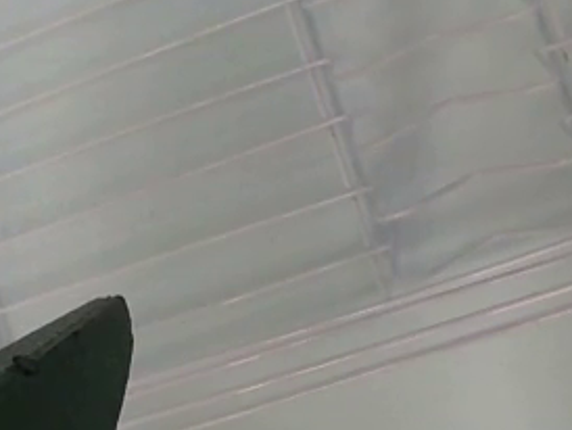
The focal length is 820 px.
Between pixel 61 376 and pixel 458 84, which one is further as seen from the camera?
pixel 458 84

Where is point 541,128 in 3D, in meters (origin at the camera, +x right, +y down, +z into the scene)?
(0.116, -0.039, 0.362)

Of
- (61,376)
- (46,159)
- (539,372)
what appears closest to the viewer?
(61,376)

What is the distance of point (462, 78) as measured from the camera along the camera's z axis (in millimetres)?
371

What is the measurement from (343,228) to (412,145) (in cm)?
5.0

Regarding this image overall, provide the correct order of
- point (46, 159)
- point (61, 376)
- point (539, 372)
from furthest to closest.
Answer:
point (46, 159), point (539, 372), point (61, 376)

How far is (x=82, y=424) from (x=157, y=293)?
274 mm

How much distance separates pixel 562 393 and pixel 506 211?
0.086m

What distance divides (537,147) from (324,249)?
0.109 m

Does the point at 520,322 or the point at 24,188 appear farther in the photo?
the point at 24,188

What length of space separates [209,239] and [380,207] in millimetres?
83

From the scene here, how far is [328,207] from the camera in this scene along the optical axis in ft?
1.260

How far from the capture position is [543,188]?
1.187ft

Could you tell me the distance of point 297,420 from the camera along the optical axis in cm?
38.5

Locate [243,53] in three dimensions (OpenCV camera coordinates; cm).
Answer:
(-2.0, -7.7, 39.5)

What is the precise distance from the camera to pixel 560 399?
35.8cm

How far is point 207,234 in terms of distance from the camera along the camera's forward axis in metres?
0.397

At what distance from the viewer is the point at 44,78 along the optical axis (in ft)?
1.368

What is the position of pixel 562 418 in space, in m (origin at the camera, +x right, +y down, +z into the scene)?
(0.125, 0.092, 0.358)

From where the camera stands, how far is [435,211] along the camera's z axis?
1.223 feet

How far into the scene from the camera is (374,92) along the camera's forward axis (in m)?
0.380

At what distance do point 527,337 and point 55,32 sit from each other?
27.1 cm

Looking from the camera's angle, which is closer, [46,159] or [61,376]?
[61,376]
